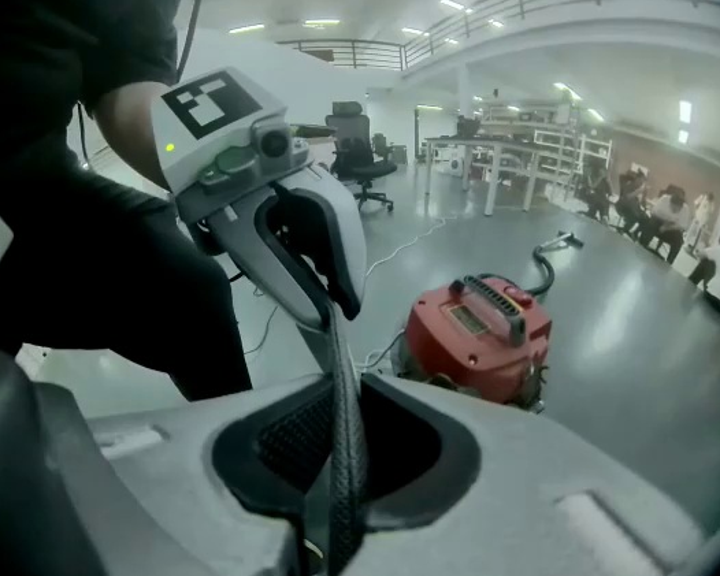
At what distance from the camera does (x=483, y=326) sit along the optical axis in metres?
0.293

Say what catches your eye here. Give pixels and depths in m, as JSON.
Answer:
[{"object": "office chair", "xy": [357, 144], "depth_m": 2.028}]

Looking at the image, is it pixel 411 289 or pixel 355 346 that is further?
pixel 411 289

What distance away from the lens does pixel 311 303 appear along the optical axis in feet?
0.355

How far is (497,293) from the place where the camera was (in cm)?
29.8

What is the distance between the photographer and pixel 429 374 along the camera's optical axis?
0.979 ft

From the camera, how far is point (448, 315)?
12.64 inches

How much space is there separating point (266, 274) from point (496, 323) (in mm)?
331

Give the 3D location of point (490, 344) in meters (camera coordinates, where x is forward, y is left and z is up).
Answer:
(0.266, -0.186, -0.083)

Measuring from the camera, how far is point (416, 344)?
1.066 feet

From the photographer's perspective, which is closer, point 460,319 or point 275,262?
point 275,262

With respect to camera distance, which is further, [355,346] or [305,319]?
[355,346]

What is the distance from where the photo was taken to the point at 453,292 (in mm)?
366

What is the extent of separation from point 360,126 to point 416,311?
251.5cm

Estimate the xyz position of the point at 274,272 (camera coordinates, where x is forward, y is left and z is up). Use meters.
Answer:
(0.106, 0.046, 0.008)

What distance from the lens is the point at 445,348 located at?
27.2 cm

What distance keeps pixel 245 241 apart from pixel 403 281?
1085 mm

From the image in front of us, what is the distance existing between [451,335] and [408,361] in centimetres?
9.6
